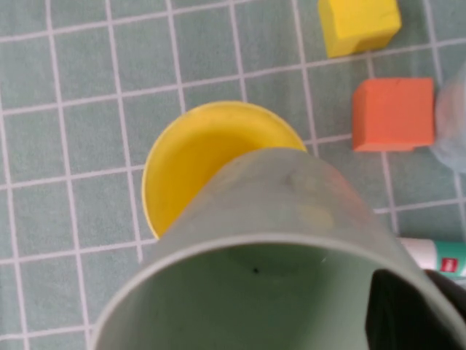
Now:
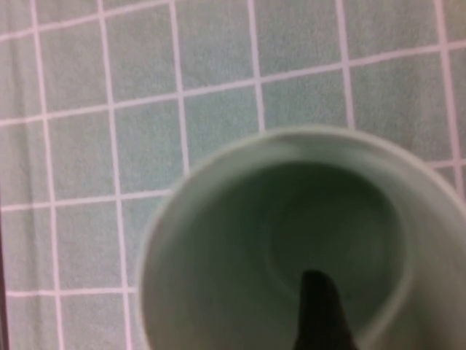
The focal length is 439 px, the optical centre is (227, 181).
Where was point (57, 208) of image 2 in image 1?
[13, 189]
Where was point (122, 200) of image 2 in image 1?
[72, 181]
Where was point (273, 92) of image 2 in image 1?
[191, 94]
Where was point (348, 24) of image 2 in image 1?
[242, 48]
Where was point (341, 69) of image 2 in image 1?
[238, 79]
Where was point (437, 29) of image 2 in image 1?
[299, 54]
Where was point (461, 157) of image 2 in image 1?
[317, 137]
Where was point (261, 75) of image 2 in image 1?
[182, 82]
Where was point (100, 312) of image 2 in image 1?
[54, 271]
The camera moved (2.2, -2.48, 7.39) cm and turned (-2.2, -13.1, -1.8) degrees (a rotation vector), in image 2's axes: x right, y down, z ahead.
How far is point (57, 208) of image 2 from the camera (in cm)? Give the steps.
Match in image 1: (13, 189)
Lens distortion: small
With the camera's turn undone = (13, 189) rotated by (2.2, 13.1, 1.8) degrees = (127, 167)
Parallax in x = 127 - 57 = 70 px
Pixels from centre = 127 - 227 = -100 px
Depth = (focal length * move right - pixels from centre * move ahead) / parallax = (439 * 2.2 - (-100) * 7.39) / 70 = (965.8 - (-739)) / 70 = 1704.8 / 70 = 24.4 cm
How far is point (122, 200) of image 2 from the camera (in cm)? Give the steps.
Match in image 1: (72, 181)
Lens distortion: small
With the camera's turn undone = (72, 181) rotated by (2.2, 13.1, 1.8) degrees = (178, 161)
Parallax in x = 178 - 122 = 56 px
Pixels from centre = 178 - 227 = -49 px
Depth = (focal length * move right - pixels from centre * move ahead) / parallax = (439 * 2.2 - (-49) * 7.39) / 56 = (965.8 - (-362.11)) / 56 = 1327.91 / 56 = 23.7 cm
